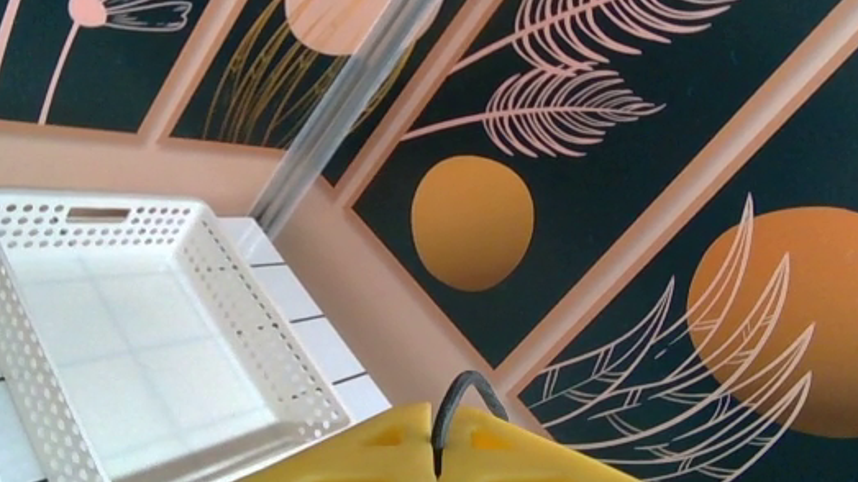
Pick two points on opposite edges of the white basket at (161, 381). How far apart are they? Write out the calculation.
Real size ≈ 26.6 cm
Edges: (11, 388), (251, 277)
Size in pixels = √((251 - 11)² + (388 - 277)²) = 264 px
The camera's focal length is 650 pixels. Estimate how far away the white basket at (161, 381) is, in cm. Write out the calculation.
Distance from the camera = focal length × real size / size in pixels = 650 × 26.6 / 264 = 65.5 cm
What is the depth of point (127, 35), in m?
0.640
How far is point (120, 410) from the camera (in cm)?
58.1
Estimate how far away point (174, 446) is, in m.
0.587
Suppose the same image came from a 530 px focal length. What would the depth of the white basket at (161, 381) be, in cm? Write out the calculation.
Distance from the camera = focal length × real size / size in pixels = 530 × 26.6 / 264 = 53.4 cm
